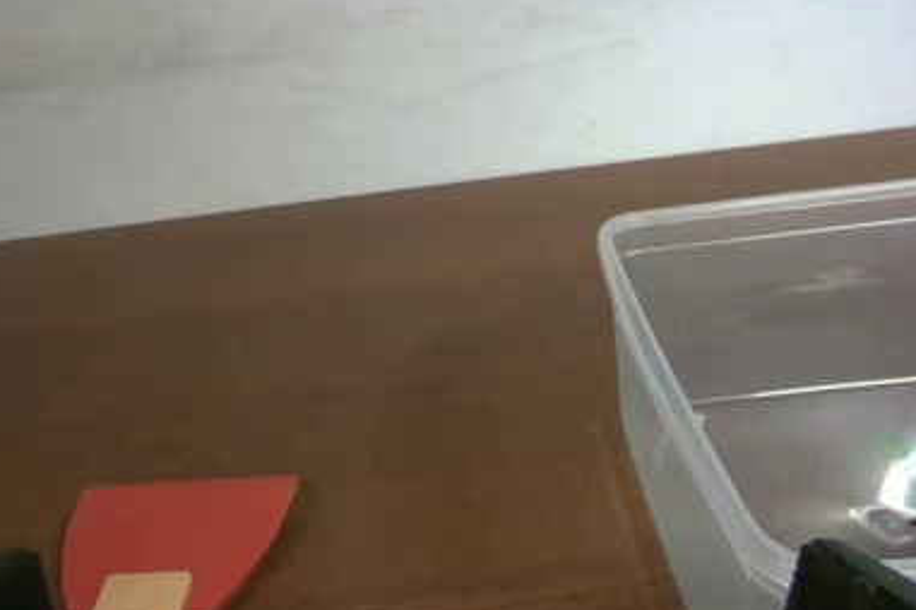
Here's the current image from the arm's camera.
If only the left half of the picture were kept, would the scraper at <169, 539> be cropped out?
(A) yes (B) no
B
Which way, left or right, should a helper shove the scraper at <169, 539>, as seen by the camera, so the gap between it and the gripper grows?
(A) right (B) left
B
